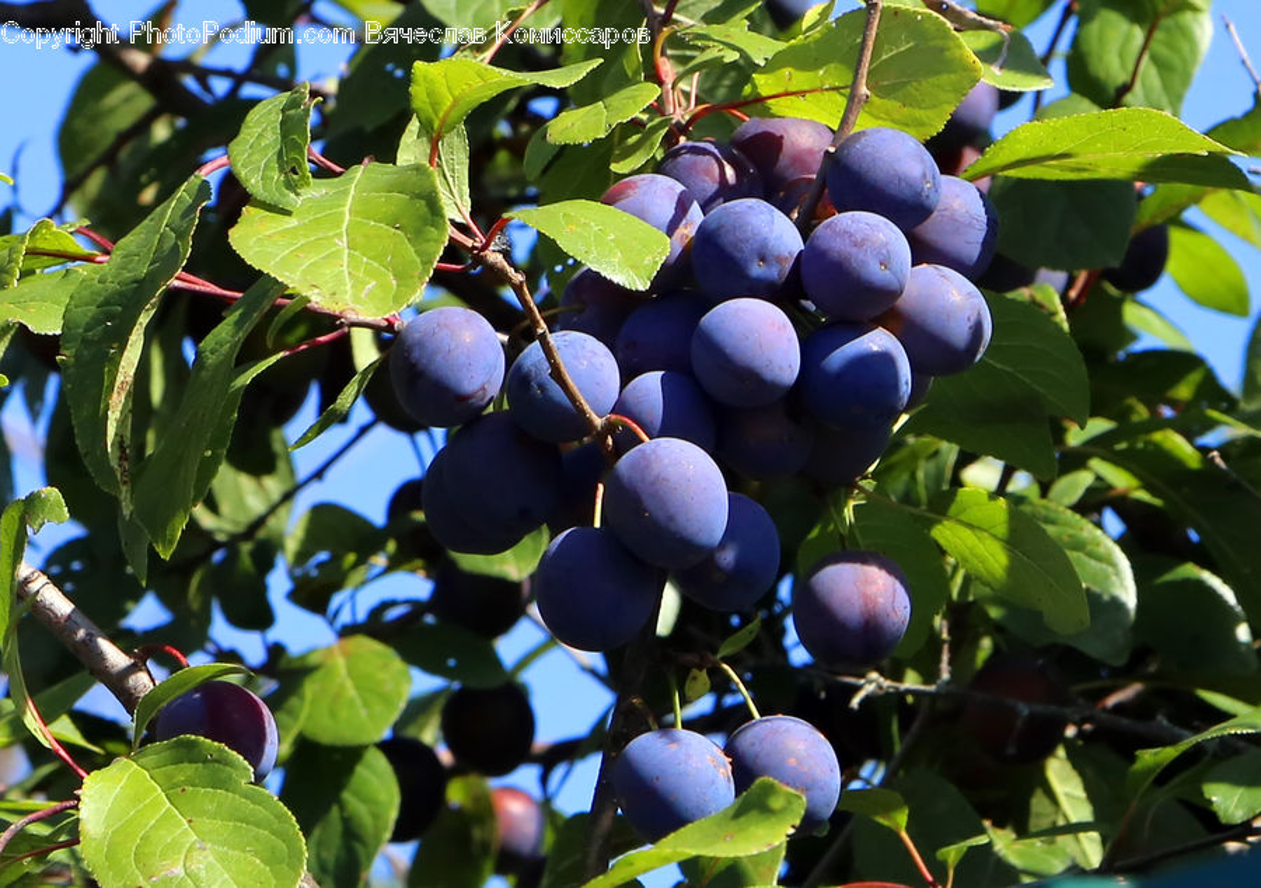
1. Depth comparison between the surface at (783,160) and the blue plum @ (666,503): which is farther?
surface at (783,160)
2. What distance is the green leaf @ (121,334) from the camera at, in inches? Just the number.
20.5
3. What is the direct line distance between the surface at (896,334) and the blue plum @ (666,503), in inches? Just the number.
3.0
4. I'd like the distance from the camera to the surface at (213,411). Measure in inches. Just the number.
21.1
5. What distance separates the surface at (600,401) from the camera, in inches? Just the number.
20.8
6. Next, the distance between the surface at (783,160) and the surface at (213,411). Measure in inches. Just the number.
5.9
